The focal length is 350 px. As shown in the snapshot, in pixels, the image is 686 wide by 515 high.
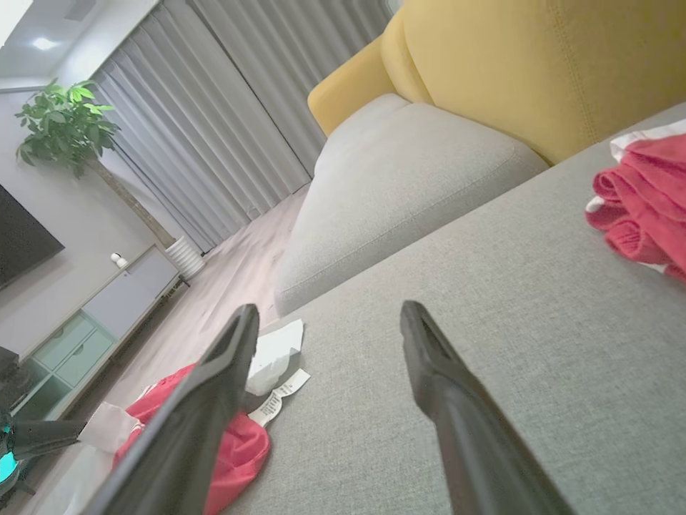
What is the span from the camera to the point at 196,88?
139.41 inches

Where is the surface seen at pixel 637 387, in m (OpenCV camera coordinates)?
(0.145, 0.064, 0.172)

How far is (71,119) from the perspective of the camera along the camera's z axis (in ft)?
9.604

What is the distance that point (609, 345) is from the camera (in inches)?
7.71

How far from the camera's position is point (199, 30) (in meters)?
3.337

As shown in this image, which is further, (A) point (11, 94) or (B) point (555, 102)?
(A) point (11, 94)

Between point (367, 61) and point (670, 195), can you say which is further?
point (367, 61)

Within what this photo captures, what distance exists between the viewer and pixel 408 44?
4.624 ft

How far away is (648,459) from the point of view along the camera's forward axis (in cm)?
14.7

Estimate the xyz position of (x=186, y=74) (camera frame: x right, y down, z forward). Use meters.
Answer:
(-1.547, -1.794, 3.490)

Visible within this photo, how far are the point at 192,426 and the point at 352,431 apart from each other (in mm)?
199

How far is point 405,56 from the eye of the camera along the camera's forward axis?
153.8 centimetres

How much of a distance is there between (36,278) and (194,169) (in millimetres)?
1971

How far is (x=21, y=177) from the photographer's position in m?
2.636

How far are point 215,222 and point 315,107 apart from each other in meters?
2.002

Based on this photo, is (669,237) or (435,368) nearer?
(435,368)

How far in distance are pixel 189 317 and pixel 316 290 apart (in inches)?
78.09
